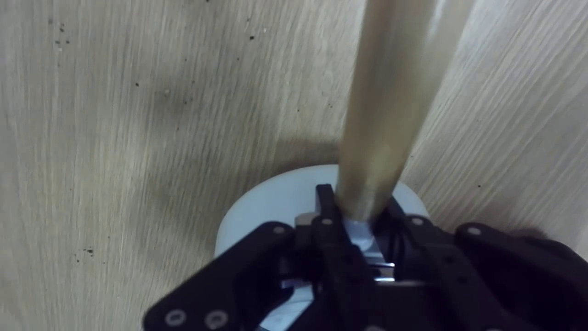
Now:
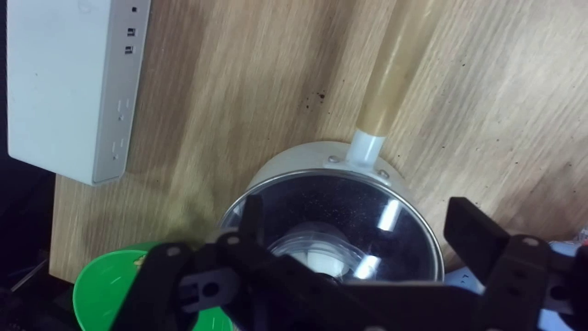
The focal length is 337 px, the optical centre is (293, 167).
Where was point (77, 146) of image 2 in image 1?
out of view
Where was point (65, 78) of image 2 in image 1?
out of view
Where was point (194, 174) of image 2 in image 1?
out of view
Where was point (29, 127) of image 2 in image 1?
out of view
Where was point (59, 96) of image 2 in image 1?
out of view
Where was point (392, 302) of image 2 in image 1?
on the gripper
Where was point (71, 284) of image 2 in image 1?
out of view
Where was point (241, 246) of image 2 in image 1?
on the gripper
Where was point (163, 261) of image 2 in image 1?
on the gripper
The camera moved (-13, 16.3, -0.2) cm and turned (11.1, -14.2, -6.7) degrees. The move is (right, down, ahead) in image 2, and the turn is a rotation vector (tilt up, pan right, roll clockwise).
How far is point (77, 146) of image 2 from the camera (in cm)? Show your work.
Match in image 1: out of view, so can't triangulate
Depth ~ 26.2 cm
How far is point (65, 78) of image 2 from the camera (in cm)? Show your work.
Match in image 1: out of view, so can't triangulate
Depth ~ 24.3 cm
